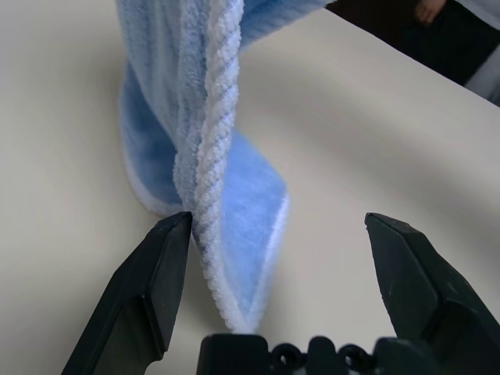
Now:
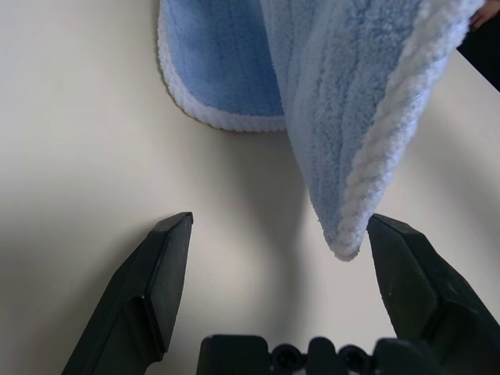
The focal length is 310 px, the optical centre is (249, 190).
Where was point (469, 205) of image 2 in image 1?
[433, 220]
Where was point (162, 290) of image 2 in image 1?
on the gripper
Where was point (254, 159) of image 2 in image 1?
hidden
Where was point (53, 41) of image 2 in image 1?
[33, 196]
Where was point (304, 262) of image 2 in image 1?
[271, 327]
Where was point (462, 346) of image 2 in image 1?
on the gripper
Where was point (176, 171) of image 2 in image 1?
hidden
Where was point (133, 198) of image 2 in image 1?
hidden
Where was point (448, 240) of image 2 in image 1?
hidden
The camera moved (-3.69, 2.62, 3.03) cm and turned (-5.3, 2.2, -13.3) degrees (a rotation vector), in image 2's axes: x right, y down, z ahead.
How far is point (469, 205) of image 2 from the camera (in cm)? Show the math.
In image 1: (433, 220)
Lens distortion: small
Without the rotation = (433, 220) rotated by (5.3, -2.2, 13.3) degrees = (407, 230)
Disparity in x = 407 − 469 = -62 px
Pixels from centre = 407 − 249 = 158 px
Depth = (focal length × move right − pixels from centre × move ahead) ÷ disparity = (310 × (-3.69) − 158 × 3.03) ÷ (-62) = (-1143.9 − 478.74) ÷ (-62) = -1622.64 ÷ (-62) = 26.2 cm
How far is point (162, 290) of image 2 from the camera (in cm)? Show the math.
In image 1: it moves with the camera, so can't triangulate
Depth ≈ 8.4 cm
